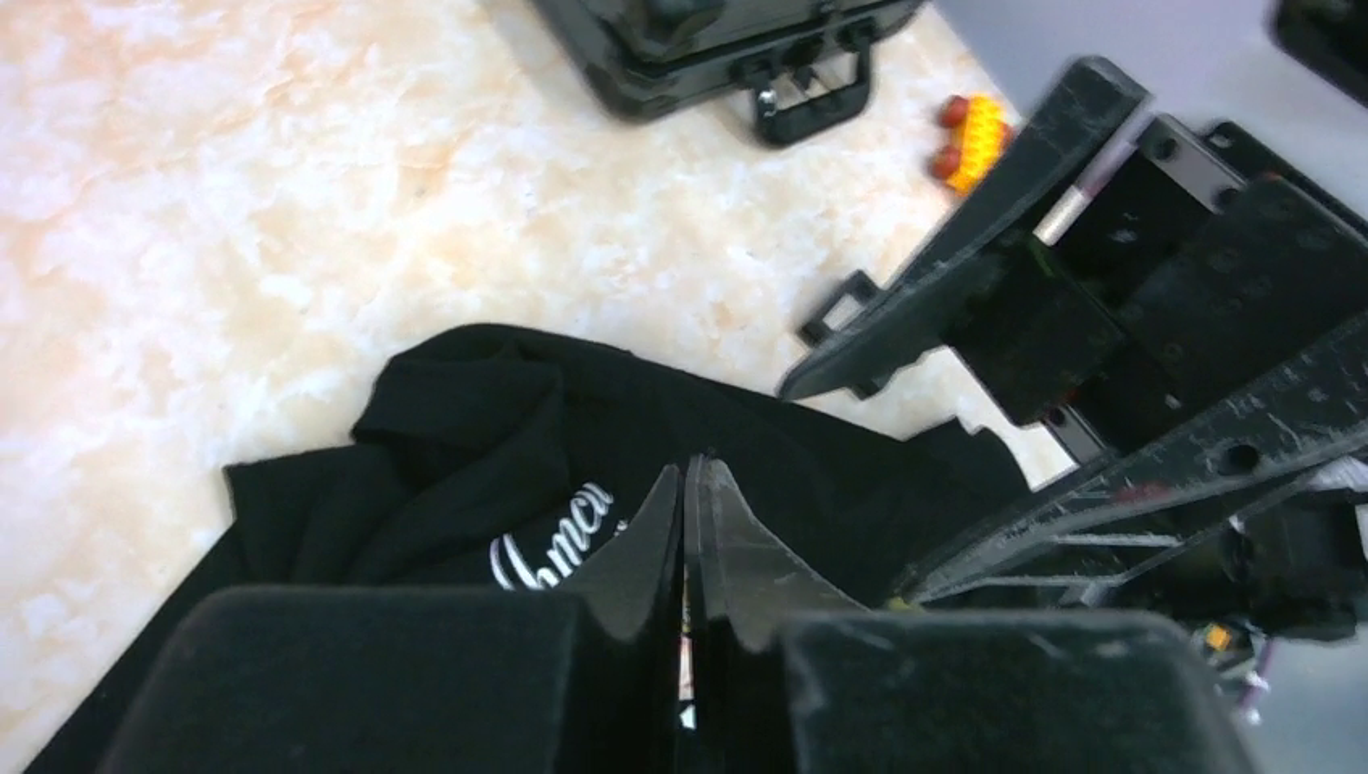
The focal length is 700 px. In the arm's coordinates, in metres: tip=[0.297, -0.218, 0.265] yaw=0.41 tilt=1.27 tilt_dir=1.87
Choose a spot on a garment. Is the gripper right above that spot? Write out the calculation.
Garment: at (520, 431)
Going straight down, the gripper lands at: (533, 591)
Error right in the image ≈ -0.021 m
Error up in the image ≈ 0.067 m
Image right, in the arm's axes = (cos(yaw), sin(yaw)) = (cos(0.41), sin(0.41)) = (0.917, 0.399)
Image up, in the arm's axes = (-sin(yaw), cos(yaw)) = (-0.399, 0.917)
Move = error right * image right + error up * image up = -0.021 * (0.917, 0.399) + 0.067 * (-0.399, 0.917) = (-0.046, 0.053) m
Goal = tip + move = (0.297, -0.218) + (-0.046, 0.053) = (0.251, -0.165) m
Length of the move = sqrt((-0.046)^2 + 0.053^2) = 0.070 m
Lined up (within 0.02 m)? 0.070 >= 0.02, so no
